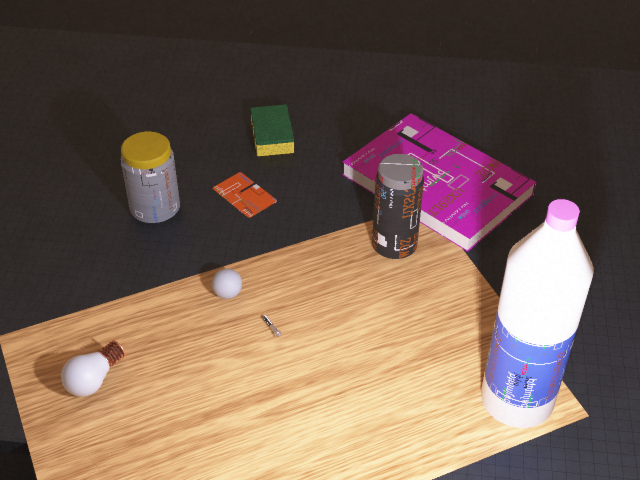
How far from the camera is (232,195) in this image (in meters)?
1.433

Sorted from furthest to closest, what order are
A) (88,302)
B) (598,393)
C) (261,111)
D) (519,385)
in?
(261,111)
(88,302)
(598,393)
(519,385)

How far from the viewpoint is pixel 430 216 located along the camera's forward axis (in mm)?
1373

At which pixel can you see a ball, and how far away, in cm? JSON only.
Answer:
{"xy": [226, 283], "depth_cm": 126.4}

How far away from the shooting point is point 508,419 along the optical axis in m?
1.146

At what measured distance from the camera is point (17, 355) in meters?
1.225

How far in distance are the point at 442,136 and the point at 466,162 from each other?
67 millimetres

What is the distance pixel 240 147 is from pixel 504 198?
411 millimetres

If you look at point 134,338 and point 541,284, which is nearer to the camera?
point 541,284

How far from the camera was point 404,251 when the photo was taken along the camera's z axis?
1328 millimetres

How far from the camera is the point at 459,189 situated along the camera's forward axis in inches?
55.37

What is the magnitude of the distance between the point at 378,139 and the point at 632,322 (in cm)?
46.3

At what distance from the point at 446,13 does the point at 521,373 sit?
2.114 m

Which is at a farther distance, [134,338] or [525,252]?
[134,338]

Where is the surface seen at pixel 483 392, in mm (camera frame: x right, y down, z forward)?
(195, 182, 1168)

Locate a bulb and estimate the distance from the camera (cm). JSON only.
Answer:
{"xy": [90, 369], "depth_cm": 115.4}

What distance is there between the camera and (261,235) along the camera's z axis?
54.18 inches

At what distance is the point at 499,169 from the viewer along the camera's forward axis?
1.437 m

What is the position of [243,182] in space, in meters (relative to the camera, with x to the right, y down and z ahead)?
(-0.113, -0.085, 1.453)
